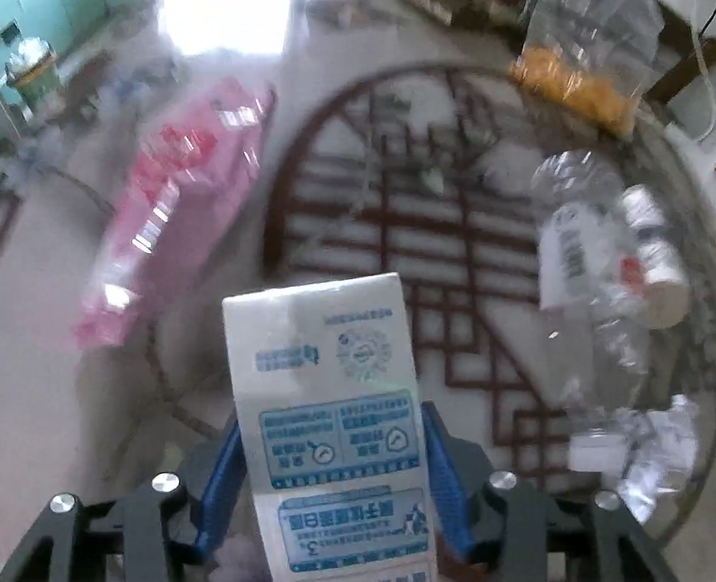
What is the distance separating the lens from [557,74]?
283mm

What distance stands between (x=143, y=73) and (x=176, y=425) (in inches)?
10.74

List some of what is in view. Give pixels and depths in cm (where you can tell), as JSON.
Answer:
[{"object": "glass table", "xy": [398, 192]}, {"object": "crumpled foil wrapper", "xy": [657, 456]}, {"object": "pink plastic package", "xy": [175, 204], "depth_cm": 13.2}, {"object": "crushed clear bottle", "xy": [597, 252]}]

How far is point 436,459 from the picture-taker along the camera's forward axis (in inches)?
3.59

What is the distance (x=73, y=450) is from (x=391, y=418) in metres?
0.147

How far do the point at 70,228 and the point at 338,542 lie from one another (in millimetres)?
210

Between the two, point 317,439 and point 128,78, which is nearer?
point 317,439

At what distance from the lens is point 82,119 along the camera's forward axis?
19.9cm

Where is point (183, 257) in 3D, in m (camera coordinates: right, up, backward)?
(-0.072, 0.015, -0.141)

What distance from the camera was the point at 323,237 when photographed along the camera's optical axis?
18.7cm

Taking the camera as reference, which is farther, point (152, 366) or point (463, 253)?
point (463, 253)

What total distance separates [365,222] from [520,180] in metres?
0.127

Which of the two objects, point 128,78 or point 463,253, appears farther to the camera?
point 128,78

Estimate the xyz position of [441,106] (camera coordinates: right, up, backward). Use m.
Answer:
(0.065, 0.143, -0.255)

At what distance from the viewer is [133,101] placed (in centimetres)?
21.2

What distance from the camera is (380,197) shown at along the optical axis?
0.205 metres

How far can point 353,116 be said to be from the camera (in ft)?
0.760

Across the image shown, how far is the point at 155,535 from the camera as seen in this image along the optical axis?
0.052 metres
